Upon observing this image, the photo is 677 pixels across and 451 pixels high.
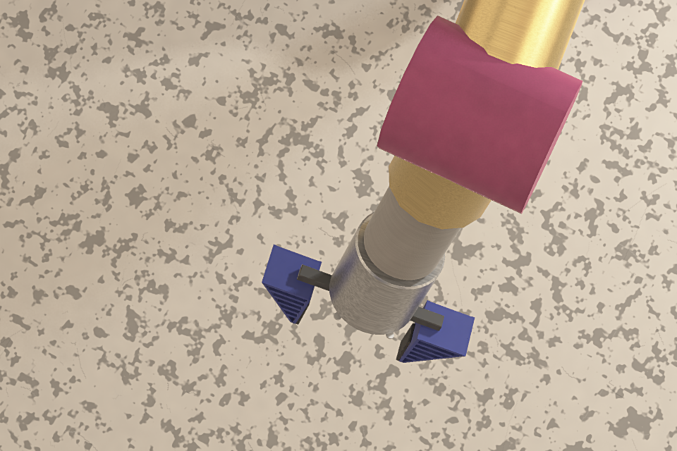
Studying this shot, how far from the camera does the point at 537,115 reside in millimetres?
1062

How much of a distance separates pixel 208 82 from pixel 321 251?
176 millimetres

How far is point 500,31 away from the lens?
1.079m

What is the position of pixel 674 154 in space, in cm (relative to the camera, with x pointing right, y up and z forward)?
(28.1, 5.9, 172.9)

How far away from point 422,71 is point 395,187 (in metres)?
0.096

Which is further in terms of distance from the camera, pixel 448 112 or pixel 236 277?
pixel 236 277

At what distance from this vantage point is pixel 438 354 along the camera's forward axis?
1283mm

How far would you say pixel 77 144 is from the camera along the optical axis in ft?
5.674

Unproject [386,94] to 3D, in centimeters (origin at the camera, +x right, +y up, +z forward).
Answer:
(4.1, 11.1, 174.1)

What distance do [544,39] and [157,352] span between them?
68.6 cm

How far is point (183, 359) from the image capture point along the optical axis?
1686 mm

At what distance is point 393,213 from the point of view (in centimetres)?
116.6

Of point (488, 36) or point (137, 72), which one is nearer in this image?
point (488, 36)

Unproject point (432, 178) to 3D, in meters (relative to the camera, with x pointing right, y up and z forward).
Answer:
(0.051, 0.025, 1.111)

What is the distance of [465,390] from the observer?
1.681 m

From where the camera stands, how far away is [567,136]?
1.733m

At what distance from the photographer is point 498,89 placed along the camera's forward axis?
1.066 metres

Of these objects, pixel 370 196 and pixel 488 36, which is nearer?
pixel 488 36

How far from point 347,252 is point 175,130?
532 mm

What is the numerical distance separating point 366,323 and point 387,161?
0.497m
